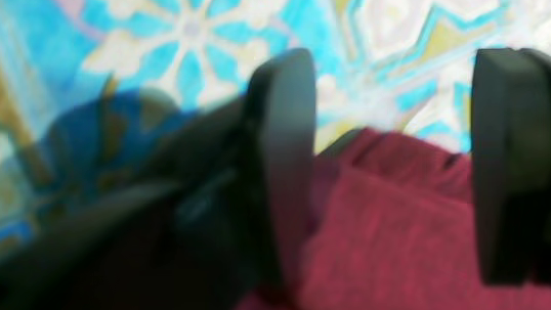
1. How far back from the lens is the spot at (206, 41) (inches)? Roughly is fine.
7
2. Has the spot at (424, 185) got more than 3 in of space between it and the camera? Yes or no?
Yes.
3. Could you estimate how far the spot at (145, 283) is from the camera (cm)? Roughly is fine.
8
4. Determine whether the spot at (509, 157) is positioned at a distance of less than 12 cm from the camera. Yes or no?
Yes.
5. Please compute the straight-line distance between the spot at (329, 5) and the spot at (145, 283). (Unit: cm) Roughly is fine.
14
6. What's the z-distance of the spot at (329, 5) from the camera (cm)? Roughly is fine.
19
